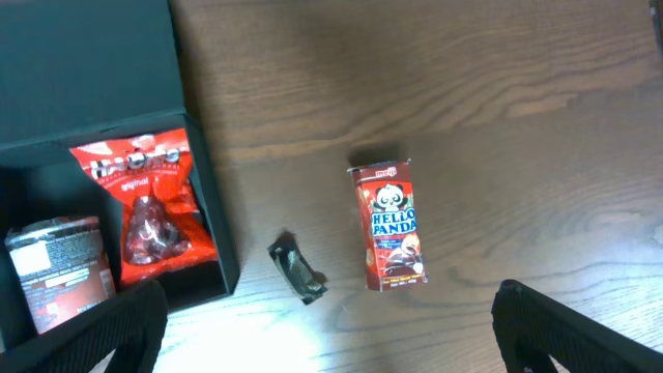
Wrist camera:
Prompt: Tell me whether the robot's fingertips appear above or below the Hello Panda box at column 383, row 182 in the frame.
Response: below

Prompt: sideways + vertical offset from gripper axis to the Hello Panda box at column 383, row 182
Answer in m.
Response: right by 0.060 m and down by 0.083 m

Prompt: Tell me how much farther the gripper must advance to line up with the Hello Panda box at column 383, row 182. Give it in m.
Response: 0.272 m

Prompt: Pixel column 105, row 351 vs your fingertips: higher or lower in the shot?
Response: lower

